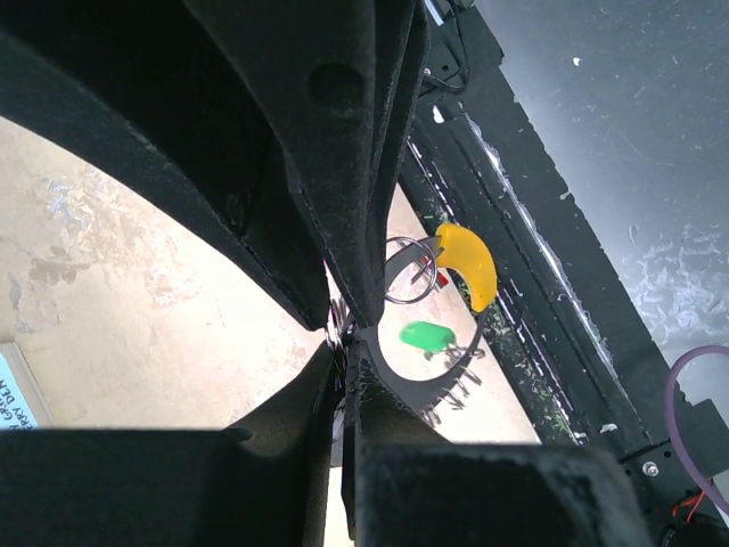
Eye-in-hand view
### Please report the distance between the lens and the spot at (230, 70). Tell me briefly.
The spot at (230, 70) has a depth from the camera of 8.2 centimetres.

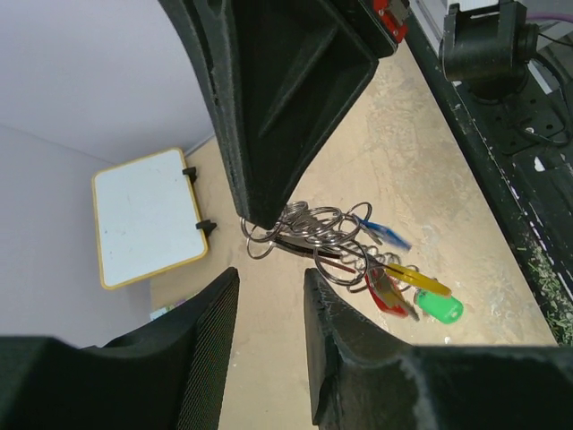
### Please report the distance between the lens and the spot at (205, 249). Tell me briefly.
The spot at (205, 249) has a depth from the camera of 69.2 centimetres.

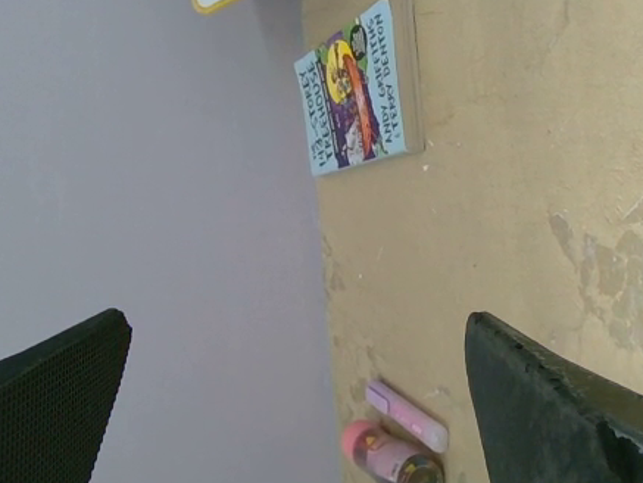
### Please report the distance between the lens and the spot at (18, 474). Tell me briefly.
The spot at (18, 474) has a depth from the camera of 9.5 centimetres.

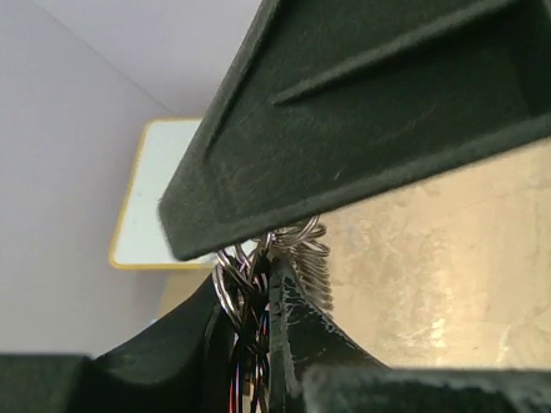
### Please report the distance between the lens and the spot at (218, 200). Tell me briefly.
The spot at (218, 200) has a depth from the camera of 9.2 centimetres.

